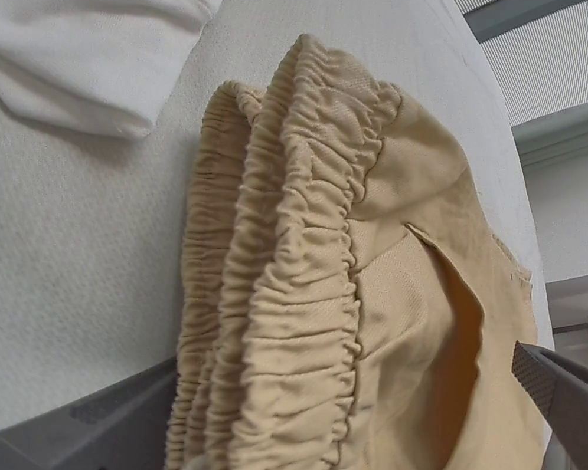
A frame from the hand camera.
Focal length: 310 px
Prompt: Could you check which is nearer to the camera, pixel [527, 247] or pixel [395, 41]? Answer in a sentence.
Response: It's pixel [395, 41].

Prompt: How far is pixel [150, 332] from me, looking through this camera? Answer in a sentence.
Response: I'd say 7.7 centimetres.

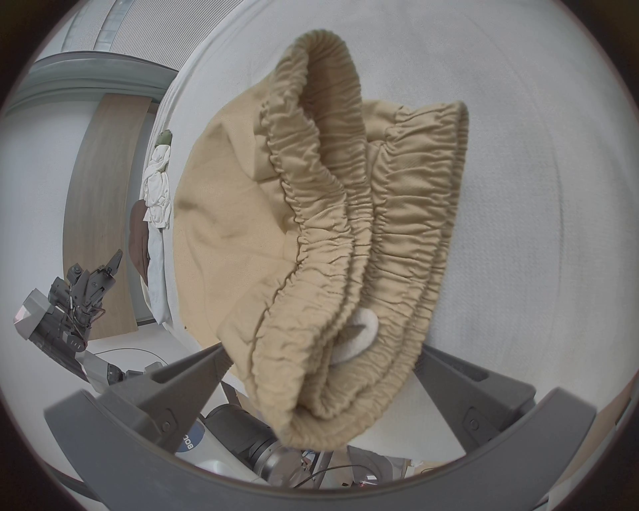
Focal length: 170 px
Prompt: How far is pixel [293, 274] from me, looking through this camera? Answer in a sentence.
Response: I'd say 7.3 centimetres.

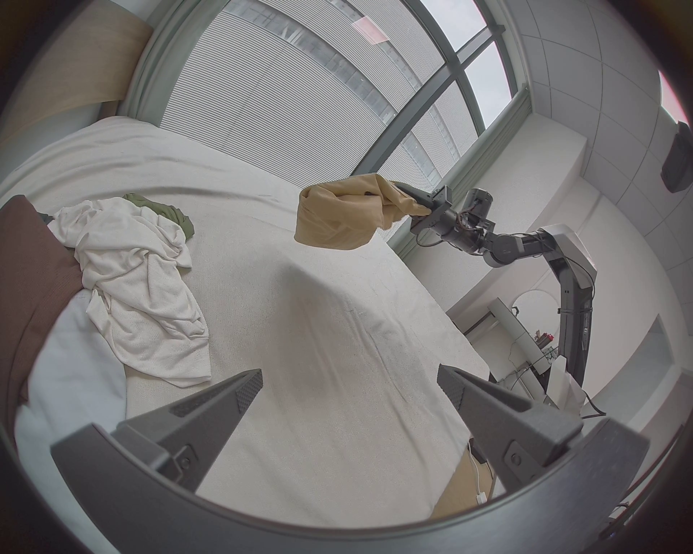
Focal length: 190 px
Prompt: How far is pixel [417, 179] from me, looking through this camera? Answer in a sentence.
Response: I'd say 154.1 centimetres.

